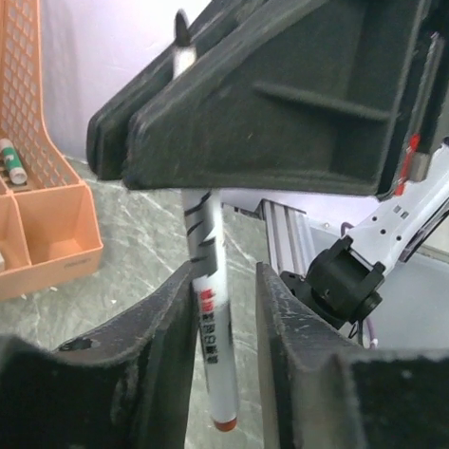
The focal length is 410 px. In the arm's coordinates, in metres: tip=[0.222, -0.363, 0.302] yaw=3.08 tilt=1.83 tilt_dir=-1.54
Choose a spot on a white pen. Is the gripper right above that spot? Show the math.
White pen: at (200, 201)
Spot straight below the gripper: (229, 271)
Offset right in the picture ~ -0.020 m
Offset up in the picture ~ -0.021 m (as if seen from straight overhead; perspective puts the point's pixel above the landing spot)
Picture right, in the arm's axes = (cos(yaw), sin(yaw)) = (cos(3.08), sin(3.08)) = (-0.998, 0.062)
Picture up, in the arm's axes = (-sin(yaw), cos(yaw)) = (-0.062, -0.998)
Move = offset right * picture right + offset up * picture up = -0.020 * (-0.998, 0.062) + (-0.021) * (-0.062, -0.998) = (0.021, 0.020) m
New position = tip + move = (0.222, -0.363) + (0.021, 0.020) = (0.243, -0.343) m
Distance to move = sqrt(0.021**2 + 0.020**2) = 0.029 m
Lined up (within 0.02 m)? 0.029 >= 0.02, so no
